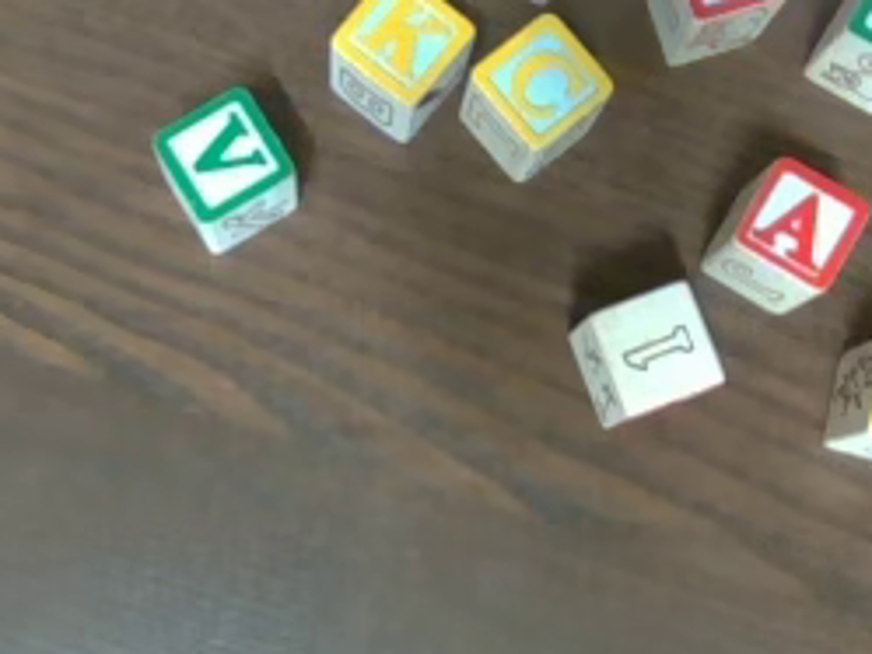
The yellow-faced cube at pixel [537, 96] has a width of 37 millimetres.
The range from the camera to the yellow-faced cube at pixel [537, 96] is 314 millimetres.
